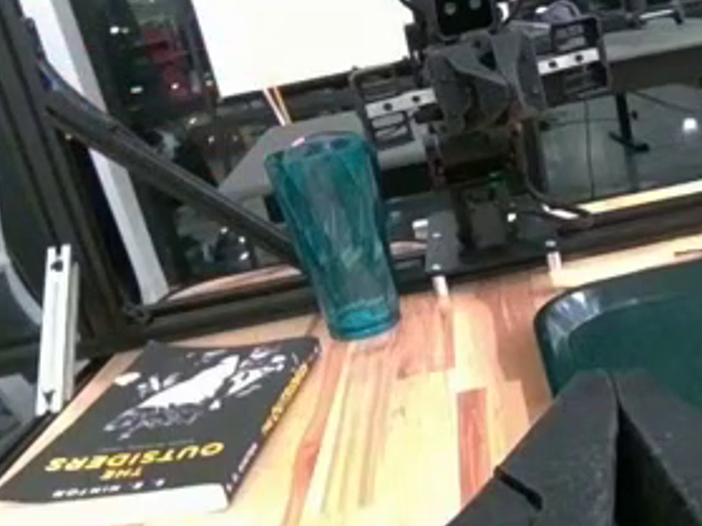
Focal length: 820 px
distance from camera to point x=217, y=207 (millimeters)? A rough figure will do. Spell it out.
Seven hundred seventy-seven millimetres
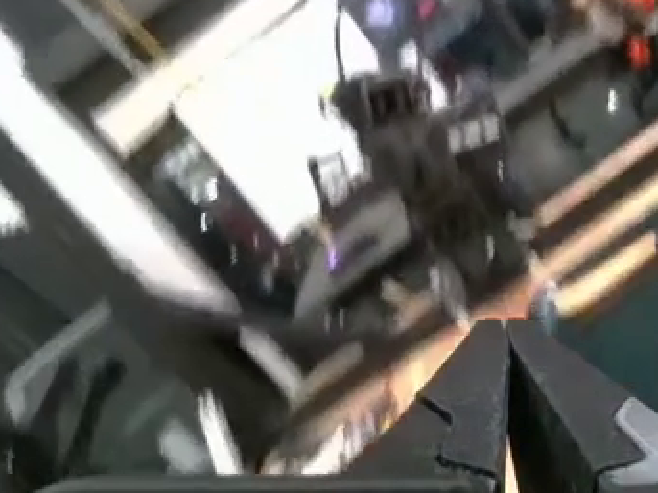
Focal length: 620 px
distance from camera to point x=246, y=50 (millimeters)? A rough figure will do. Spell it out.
Three thousand two hundred five millimetres
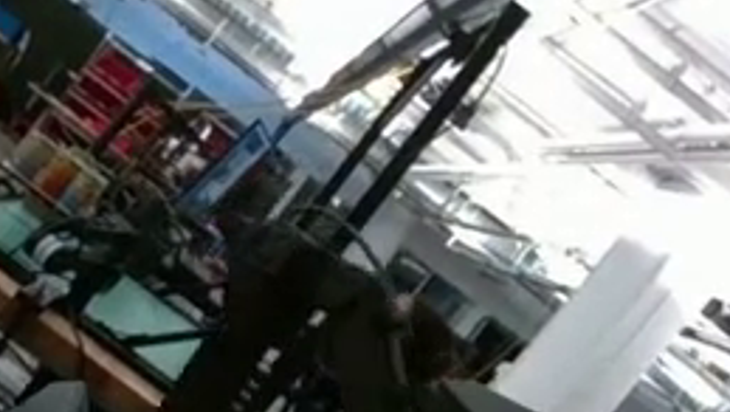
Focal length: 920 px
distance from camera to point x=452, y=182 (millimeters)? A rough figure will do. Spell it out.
Five thousand six hundred twenty-eight millimetres
